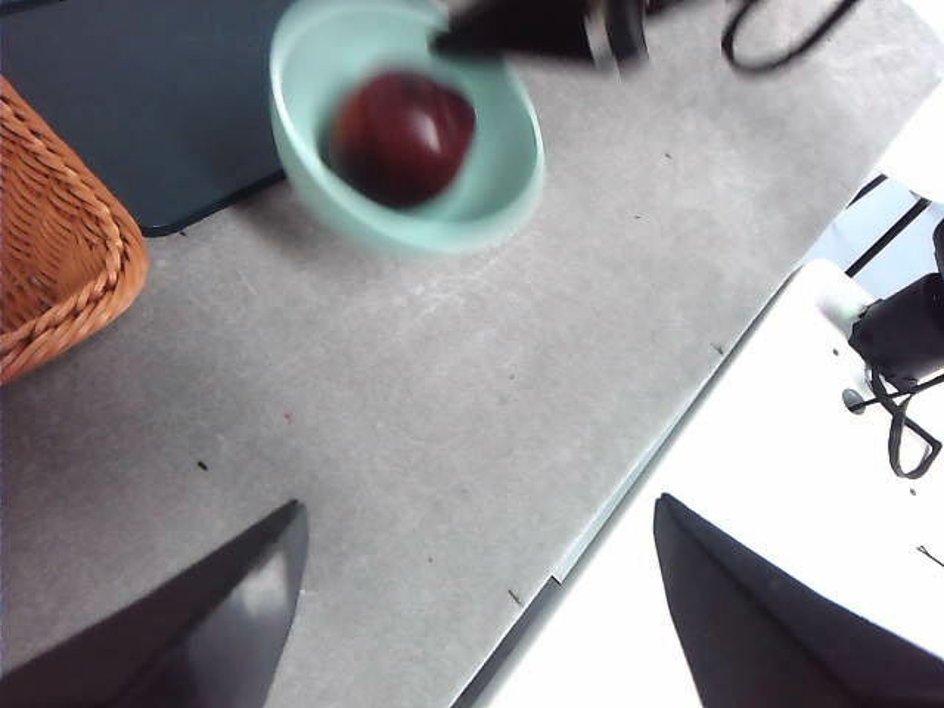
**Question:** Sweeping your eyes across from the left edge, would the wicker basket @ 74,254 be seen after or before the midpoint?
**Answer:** Before

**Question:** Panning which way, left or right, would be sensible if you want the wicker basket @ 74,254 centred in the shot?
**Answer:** Left

